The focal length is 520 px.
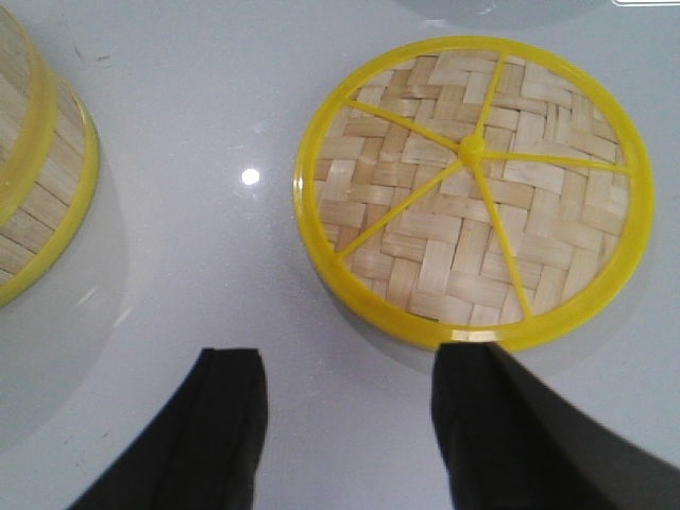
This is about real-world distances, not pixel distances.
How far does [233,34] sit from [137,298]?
0.22 metres

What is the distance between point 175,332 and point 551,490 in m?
0.28

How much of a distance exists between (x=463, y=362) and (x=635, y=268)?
0.27 m

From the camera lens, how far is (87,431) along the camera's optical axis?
308 mm

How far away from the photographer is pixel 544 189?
30.6 cm

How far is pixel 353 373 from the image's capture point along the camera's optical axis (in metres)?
0.31

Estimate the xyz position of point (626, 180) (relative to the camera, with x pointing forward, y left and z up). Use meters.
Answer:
(0.318, -0.175, 0.038)

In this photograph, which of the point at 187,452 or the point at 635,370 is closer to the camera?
the point at 187,452

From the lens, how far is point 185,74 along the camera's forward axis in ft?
1.33

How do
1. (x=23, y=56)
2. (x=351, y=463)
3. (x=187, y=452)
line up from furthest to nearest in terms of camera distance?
(x=23, y=56), (x=351, y=463), (x=187, y=452)

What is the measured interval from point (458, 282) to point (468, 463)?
21.2 cm

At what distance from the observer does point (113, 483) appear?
75mm

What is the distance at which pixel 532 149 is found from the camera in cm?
31.4

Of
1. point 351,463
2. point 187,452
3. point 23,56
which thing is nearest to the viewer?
point 187,452

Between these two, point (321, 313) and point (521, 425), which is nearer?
point (521, 425)

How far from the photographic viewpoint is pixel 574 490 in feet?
0.23

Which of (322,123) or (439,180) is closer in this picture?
(439,180)

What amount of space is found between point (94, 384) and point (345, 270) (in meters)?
0.17

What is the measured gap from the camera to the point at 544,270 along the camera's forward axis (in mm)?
296

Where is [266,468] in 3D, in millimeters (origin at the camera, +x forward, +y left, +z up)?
(293, 39, -125)

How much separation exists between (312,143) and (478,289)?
5.62 inches

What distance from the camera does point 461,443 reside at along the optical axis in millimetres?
89

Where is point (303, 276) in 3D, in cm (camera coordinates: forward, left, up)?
(33.5, 2.1, -2.2)
